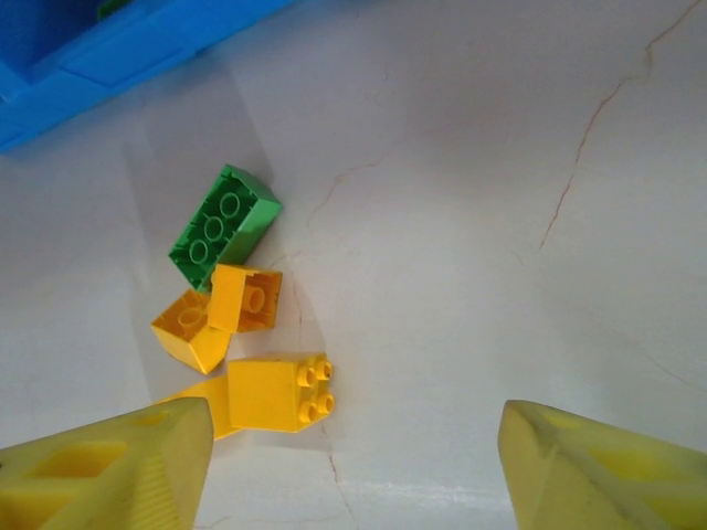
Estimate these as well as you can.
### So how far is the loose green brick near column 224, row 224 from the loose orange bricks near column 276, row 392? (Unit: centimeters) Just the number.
9.1

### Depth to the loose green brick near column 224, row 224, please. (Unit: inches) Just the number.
9.0

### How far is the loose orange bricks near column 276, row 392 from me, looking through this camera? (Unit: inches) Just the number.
7.7

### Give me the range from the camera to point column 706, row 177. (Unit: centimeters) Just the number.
15.6

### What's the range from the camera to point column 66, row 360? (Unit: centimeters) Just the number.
31.7

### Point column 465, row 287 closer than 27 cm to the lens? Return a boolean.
True

